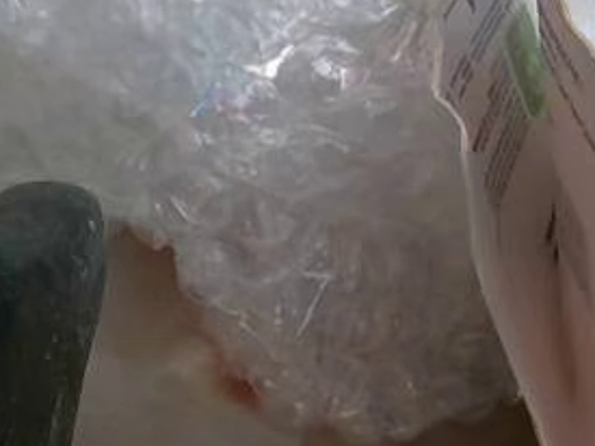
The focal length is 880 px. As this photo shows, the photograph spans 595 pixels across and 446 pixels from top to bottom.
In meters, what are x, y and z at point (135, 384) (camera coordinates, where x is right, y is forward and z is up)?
(-0.024, 0.125, -0.023)

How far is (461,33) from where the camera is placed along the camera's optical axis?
0.131 metres

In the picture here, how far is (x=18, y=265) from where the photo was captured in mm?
72

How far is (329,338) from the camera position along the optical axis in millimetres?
131

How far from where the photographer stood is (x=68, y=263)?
0.083 metres

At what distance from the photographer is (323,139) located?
0.124 m

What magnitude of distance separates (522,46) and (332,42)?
2.7cm

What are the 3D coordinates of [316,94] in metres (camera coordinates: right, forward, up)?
(0.003, 0.124, 0.018)

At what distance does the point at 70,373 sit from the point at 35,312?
1.7cm

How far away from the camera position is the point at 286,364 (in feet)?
0.427

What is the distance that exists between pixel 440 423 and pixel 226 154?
5.5cm

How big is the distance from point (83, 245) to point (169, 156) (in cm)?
3.3

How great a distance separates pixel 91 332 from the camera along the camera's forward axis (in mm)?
96

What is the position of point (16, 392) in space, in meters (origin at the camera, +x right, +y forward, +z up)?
(-0.023, 0.069, -0.014)

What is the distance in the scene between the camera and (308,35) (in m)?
0.125

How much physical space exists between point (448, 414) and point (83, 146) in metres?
0.070

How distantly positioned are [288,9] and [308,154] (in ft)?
0.068

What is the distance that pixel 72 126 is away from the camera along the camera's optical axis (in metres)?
0.120
